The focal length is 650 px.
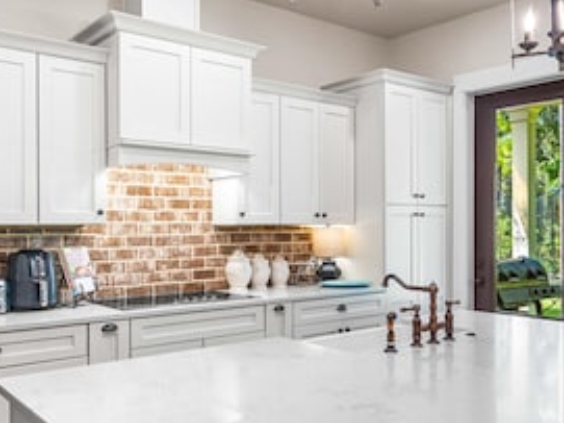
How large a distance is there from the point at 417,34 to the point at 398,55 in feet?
0.76

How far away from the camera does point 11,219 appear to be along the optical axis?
3.18 meters

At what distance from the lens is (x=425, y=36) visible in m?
5.31

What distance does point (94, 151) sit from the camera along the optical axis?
3481 millimetres

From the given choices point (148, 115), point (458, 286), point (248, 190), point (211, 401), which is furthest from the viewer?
point (458, 286)

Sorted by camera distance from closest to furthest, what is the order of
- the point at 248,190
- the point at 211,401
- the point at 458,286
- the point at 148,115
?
the point at 211,401, the point at 148,115, the point at 248,190, the point at 458,286

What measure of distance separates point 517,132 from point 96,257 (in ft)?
10.2

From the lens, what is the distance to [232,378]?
5.90ft

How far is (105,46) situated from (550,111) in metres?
3.06

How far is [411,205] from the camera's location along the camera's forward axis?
474cm

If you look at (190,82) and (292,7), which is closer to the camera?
(190,82)

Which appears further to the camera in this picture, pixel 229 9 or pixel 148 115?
pixel 229 9

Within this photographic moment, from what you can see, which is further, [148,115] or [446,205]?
[446,205]

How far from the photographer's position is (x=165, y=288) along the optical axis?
4.08m

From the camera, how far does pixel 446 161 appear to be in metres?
5.02

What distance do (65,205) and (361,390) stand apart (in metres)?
2.21

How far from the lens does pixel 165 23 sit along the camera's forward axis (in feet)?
12.0

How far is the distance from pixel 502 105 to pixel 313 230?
5.48 ft

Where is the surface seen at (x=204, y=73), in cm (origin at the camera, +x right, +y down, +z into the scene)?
(-46, -80, 382)

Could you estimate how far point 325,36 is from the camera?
16.9 ft

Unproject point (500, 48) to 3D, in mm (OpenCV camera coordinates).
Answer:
(1562, -1159, 4780)

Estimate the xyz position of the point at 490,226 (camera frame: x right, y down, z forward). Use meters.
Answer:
(1.57, 0.12, 4.97)

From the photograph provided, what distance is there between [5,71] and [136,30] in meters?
0.73
